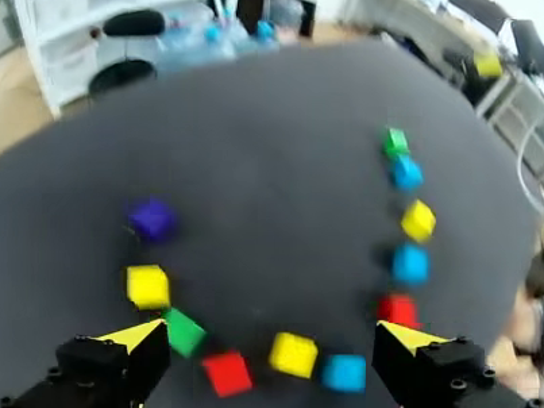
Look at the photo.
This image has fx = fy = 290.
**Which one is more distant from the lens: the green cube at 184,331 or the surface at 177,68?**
surface at 177,68

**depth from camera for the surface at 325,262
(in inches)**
12.2

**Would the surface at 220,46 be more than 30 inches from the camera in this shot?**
yes

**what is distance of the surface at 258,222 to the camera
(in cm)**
32.1

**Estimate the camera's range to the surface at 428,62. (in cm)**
216.5

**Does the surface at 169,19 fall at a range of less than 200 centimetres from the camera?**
yes

